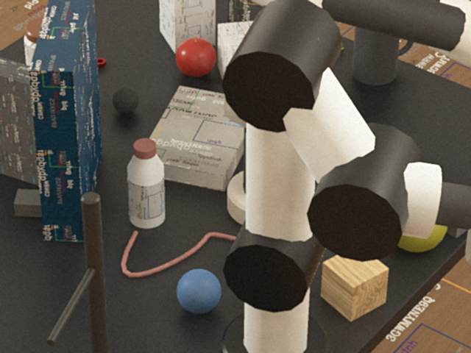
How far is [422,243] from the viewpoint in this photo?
203.9cm

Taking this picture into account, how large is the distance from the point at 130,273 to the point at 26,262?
143 mm

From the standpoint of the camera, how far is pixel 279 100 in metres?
1.599

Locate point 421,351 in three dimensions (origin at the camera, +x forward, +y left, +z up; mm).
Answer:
(2830, -340, -320)

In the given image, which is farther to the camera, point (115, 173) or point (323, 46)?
point (115, 173)

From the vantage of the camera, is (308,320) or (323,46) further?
(308,320)

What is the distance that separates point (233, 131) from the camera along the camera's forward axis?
223.9 centimetres

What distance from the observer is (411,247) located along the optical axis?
204.6 cm

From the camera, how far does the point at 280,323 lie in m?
1.821

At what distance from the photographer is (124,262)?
6.715ft

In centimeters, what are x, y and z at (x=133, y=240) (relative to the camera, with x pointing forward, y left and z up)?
(208.4, 13.7, -8.7)

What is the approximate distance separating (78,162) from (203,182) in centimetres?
24.0

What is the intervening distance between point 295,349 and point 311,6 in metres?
0.446

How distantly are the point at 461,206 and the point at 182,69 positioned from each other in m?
0.855

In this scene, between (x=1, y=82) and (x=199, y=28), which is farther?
(x=199, y=28)

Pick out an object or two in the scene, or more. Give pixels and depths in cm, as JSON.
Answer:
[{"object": "bottle", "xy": [146, 185], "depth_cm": 206.4}, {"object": "block", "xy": [27, 203], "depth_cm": 211.6}]

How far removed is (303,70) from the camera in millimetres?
1570

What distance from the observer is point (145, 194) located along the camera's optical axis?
2.073 metres
